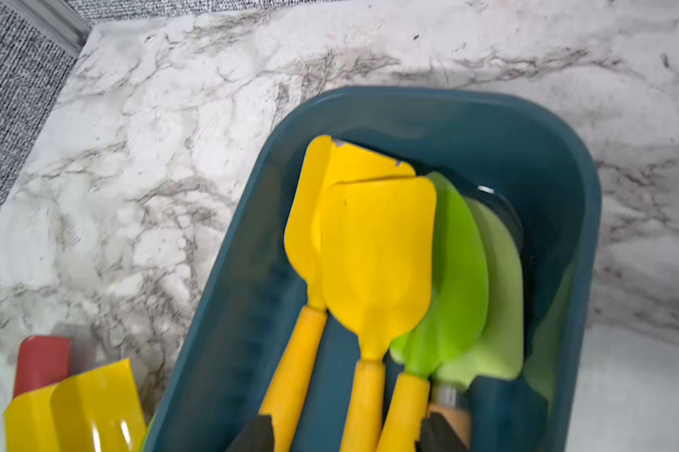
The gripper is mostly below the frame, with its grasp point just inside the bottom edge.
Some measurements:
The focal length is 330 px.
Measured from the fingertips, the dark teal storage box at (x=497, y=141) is 15 centimeters away.
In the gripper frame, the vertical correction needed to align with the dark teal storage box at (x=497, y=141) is 6 centimeters up.
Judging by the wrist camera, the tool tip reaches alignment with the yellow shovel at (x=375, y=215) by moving up.
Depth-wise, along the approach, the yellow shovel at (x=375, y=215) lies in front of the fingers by 11 centimeters.
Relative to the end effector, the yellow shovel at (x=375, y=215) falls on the right.
